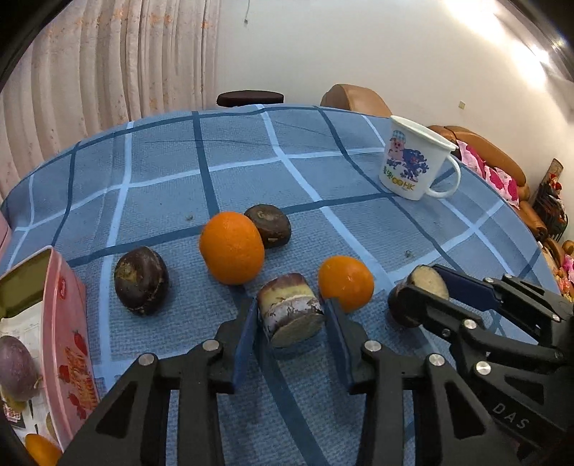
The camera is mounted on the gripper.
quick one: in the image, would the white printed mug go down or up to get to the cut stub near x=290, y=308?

down

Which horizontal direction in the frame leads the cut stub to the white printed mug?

right

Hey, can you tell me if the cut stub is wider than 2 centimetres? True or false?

True

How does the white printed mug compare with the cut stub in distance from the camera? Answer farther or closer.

farther

